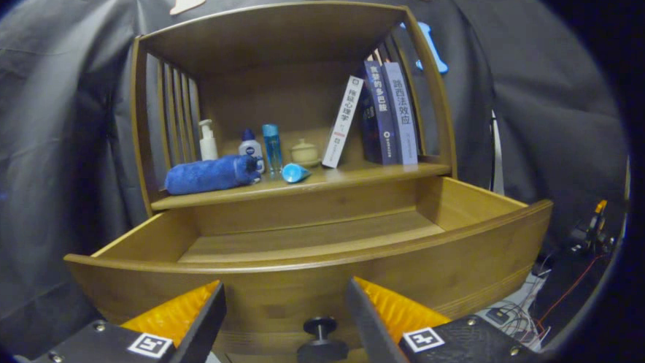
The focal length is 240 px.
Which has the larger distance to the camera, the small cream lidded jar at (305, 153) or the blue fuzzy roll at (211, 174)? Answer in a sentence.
Measured from the camera, the farther of the small cream lidded jar at (305, 153) and the blue fuzzy roll at (211, 174) is the small cream lidded jar.

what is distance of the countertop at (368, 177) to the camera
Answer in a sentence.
The z-distance from the camera to the countertop at (368, 177) is 0.387m.

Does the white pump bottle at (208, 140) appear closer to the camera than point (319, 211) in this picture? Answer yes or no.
No.

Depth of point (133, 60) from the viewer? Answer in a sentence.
The estimated depth of point (133, 60) from the camera is 0.287m.

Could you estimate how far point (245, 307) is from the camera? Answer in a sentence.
By my estimate, point (245, 307) is 0.140m from the camera.

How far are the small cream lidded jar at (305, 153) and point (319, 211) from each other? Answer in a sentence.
The actual distance between the small cream lidded jar at (305, 153) and point (319, 211) is close to 0.215m.

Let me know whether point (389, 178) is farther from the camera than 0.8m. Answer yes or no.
No.

